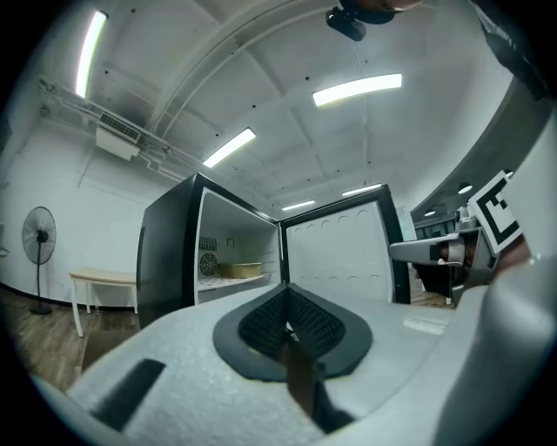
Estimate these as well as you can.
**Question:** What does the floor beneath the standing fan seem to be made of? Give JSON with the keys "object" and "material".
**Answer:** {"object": "floor", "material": "wood or wood-look planks"}

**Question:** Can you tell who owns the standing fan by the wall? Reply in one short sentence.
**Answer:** No, I can't tell who owns the fan from this photo.

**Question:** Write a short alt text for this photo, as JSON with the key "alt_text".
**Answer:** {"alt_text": "Fisheye view past a gripper's dark jaws toward an open black cabinet with a white interior in a bright room with strip lights"}

**Question:** Estimate how far from the lens the point near (237, 271) is.
**Answer:** 0.39 m

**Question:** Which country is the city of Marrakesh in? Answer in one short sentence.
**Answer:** Marrakesh is in Morocco.

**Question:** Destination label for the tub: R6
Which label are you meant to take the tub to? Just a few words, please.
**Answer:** Label R6

